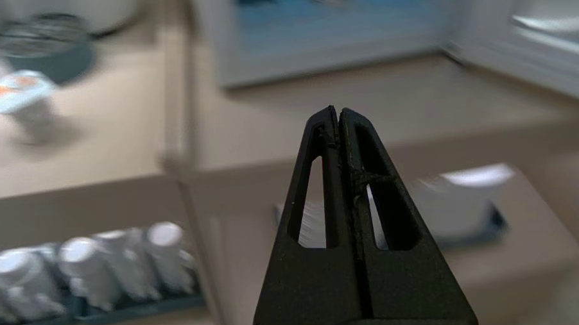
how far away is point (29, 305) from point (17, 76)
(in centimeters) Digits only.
51
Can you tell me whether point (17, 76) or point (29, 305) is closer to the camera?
point (17, 76)
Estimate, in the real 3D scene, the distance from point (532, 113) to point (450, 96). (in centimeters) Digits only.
11
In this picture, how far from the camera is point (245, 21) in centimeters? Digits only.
60
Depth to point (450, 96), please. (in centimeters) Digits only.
57
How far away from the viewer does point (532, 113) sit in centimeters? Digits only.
55
